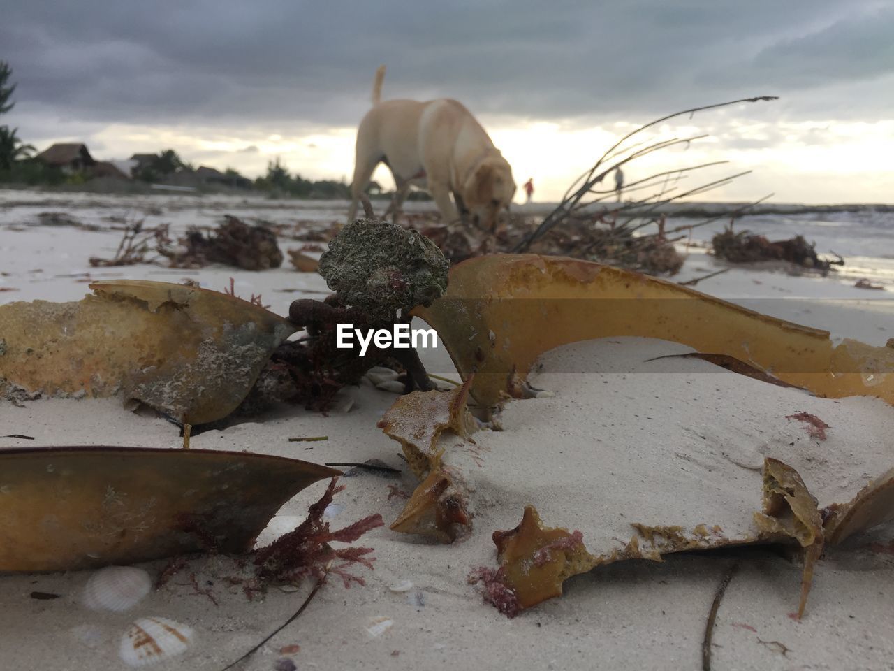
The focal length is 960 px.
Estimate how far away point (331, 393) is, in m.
1.21
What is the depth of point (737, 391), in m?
1.09
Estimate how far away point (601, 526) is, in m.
0.85
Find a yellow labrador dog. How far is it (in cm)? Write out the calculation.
Location: (434, 156)
Edge pixels: (362, 121), (510, 198)
Size in pixels = √((510 − 362)² + (198 − 121)²) = 167 px
True size ≈ 75.0 cm
Distance from the camera = focal length × true size / size in pixels = 960 × 75.0 / 167 = 431.1 cm
